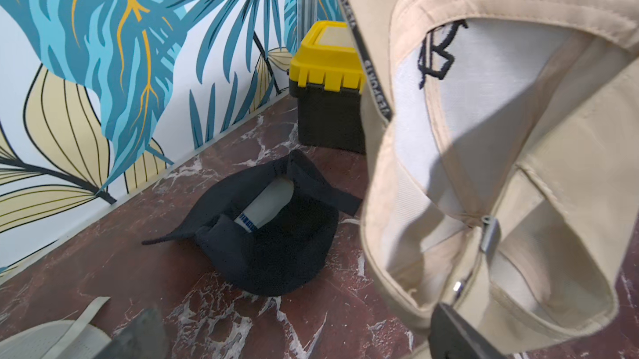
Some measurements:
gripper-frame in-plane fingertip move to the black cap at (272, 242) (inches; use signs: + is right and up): (-1.2, -7.0)
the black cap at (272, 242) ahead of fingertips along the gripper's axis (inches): 8.6
